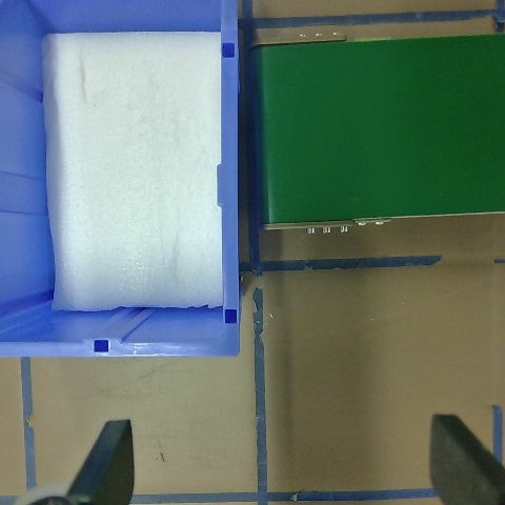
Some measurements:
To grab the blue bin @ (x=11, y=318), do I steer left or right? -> left
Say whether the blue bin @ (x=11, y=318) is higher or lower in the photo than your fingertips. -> higher
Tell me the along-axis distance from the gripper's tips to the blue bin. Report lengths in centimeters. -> 23.6 cm
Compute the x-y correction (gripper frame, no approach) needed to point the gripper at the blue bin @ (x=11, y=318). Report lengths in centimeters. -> left 20.1 cm; down 2.2 cm
